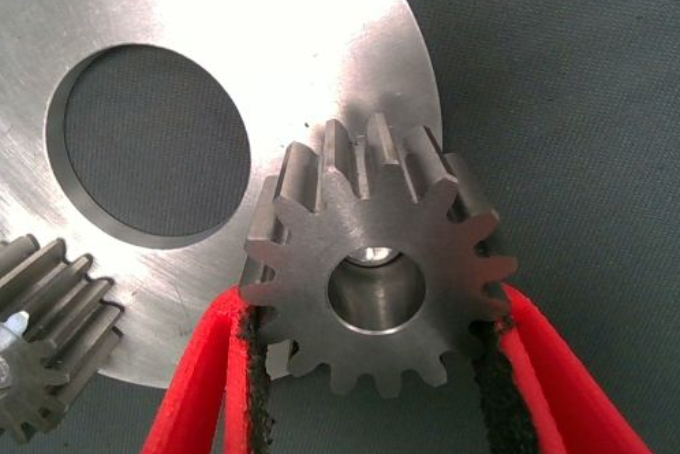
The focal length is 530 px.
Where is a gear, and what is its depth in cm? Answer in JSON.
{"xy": [372, 268], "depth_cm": 9.2}
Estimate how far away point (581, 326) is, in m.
0.13
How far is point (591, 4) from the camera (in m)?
0.11
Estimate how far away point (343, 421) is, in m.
0.15
